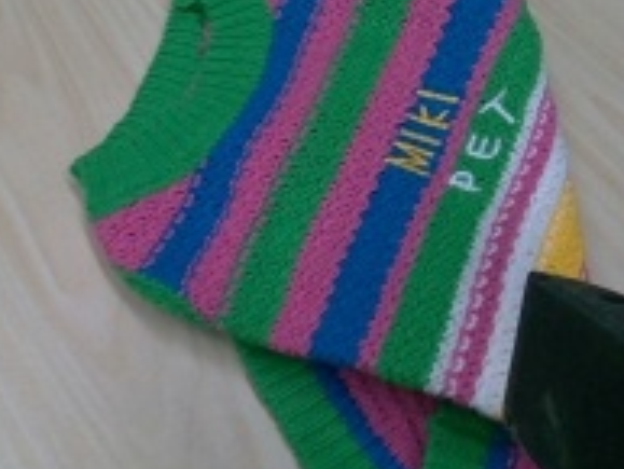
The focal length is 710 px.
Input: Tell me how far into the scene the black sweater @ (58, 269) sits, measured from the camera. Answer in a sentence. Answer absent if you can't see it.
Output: absent
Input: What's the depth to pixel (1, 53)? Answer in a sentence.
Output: I'd say 25.9 centimetres.
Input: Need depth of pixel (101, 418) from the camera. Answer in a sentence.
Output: I'd say 20.1 centimetres.
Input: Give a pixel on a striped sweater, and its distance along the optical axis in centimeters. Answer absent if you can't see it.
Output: (360, 205), 22.6 centimetres
